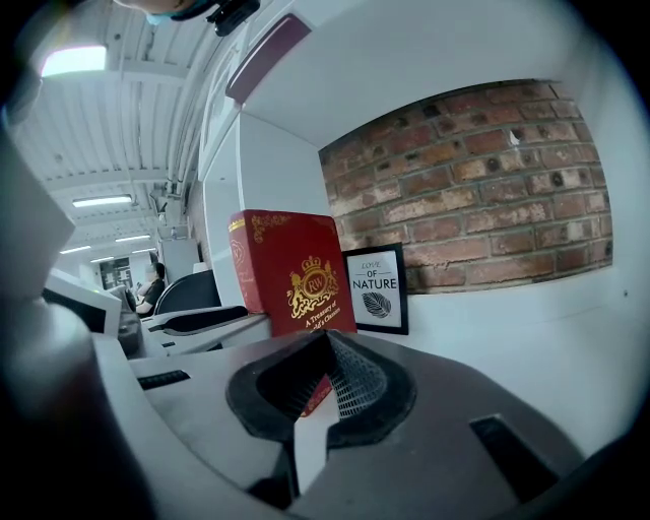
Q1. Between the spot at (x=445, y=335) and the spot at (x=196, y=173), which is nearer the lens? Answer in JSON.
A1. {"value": "spot at (x=445, y=335)"}

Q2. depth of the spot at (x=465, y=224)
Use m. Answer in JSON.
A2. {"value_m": 0.274}

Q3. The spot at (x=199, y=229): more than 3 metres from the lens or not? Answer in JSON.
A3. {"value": false}

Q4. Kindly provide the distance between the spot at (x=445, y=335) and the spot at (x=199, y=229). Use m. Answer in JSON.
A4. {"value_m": 2.817}

